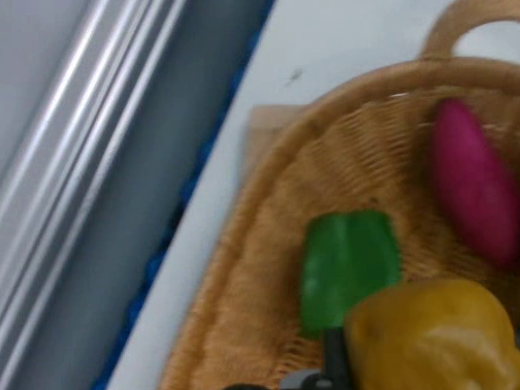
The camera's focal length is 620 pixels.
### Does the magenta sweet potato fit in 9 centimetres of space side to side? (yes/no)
yes

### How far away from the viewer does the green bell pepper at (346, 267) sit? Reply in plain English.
The green bell pepper at (346, 267) appears at a camera distance of 35.8 centimetres.

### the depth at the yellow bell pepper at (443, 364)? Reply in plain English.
The yellow bell pepper at (443, 364) lies at roughly 14.0 centimetres from the camera.

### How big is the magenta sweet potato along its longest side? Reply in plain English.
Lengthwise, the magenta sweet potato comes in at around 9.9 centimetres.

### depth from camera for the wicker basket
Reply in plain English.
The wicker basket is at a depth of 40.1 centimetres.

